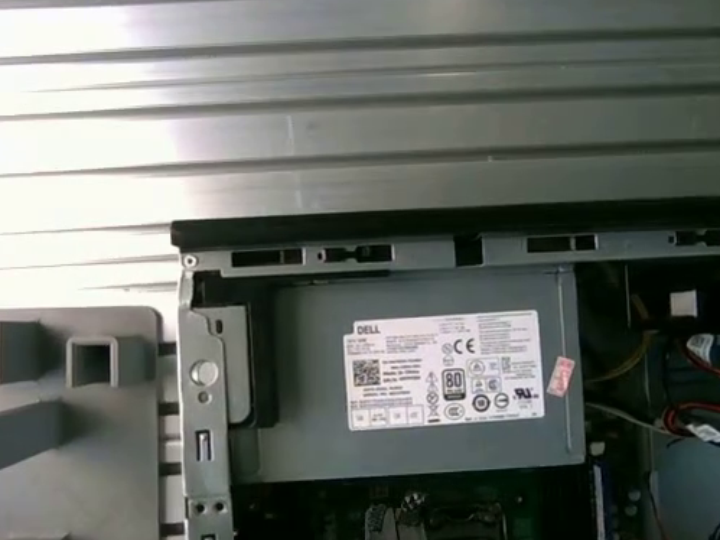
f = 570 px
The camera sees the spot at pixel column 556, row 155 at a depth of 0.391 meters.
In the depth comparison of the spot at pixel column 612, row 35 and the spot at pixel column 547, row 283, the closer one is the spot at pixel column 547, row 283.
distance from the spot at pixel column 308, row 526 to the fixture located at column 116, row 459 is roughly 0.132 meters
